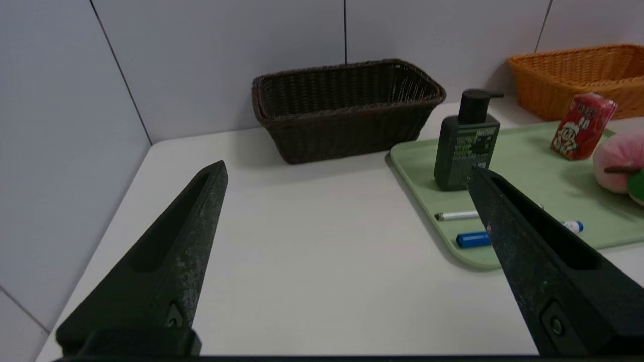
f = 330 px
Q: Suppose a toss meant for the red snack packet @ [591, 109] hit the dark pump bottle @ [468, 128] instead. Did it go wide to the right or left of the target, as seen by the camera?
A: left
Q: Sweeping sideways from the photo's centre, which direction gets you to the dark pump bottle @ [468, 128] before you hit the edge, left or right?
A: right
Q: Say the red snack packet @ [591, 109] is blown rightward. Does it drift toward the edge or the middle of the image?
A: the edge
